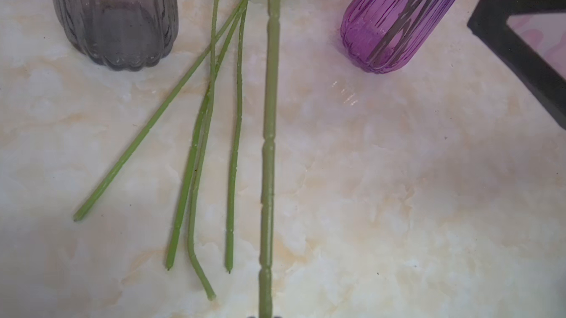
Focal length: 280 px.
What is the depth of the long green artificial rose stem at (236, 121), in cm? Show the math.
True size ≈ 27.5 cm
Edges: (227, 271), (243, 11)
Size in the image = √((243 − 227)² + (271 − 11)²) = 260 px
Distance = focal length × true size / size in the image = 280 × 27.5 / 260 = 29.6 cm
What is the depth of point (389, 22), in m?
0.325
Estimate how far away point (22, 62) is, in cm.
24.7
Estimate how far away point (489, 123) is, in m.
0.435
